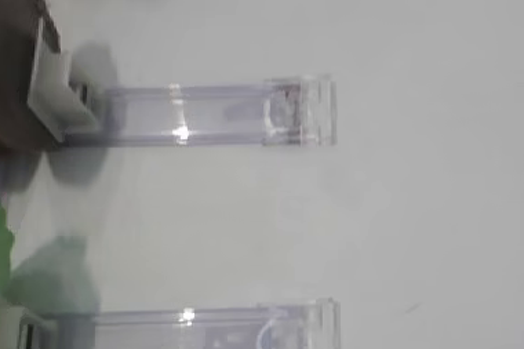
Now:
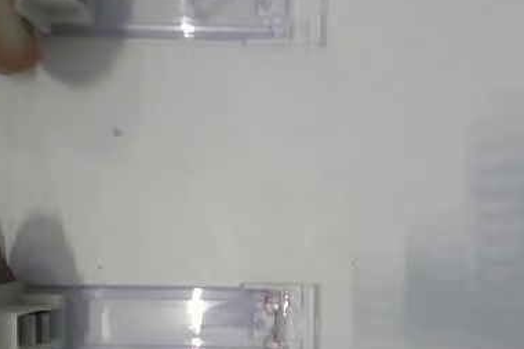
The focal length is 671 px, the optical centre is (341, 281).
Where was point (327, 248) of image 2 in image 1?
[341, 52]
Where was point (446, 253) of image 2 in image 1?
[445, 51]
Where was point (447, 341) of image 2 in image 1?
[453, 118]
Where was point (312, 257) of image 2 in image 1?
[328, 58]
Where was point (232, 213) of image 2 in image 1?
[259, 29]
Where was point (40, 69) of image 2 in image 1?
out of view
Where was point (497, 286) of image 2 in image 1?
[492, 73]
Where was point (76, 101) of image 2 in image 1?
out of view
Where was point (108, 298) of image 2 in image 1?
[144, 96]
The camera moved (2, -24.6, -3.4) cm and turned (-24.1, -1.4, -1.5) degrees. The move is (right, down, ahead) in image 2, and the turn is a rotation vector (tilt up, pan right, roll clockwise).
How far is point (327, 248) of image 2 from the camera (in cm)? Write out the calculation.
Same point in image 1: (341, 52)
Lens distortion: small
With the camera's turn undone = (341, 52) rotated by (24.1, 1.4, 1.5) degrees = (372, -343)
Disparity in y = -343 - 248 = -591 px
Pixels from centre = -343 - 281 = -624 px
Depth = (focal length · move down - pixels from centre · move ahead) / disparity = (671 · (-24.6) - (-624) · (-3.4)) / (-591) = (-16506.6 - 2121.6) / (-591) = -18628.2 / (-591) = 31.5 cm
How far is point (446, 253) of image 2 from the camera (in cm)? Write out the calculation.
Same point in image 1: (445, 51)
Lens distortion: small
With the camera's turn undone = (445, 51) rotated by (24.1, 1.4, 1.5) degrees = (508, -343)
Disparity in y = -343 - 253 = -596 px
Pixels from centre = -343 - 281 = -624 px
Depth = (focal length · move down - pixels from centre · move ahead) / disparity = (671 · (-24.6) - (-624) · (-3.4)) / (-596) = (-16506.6 - 2121.6) / (-596) = -18628.2 / (-596) = 31.3 cm
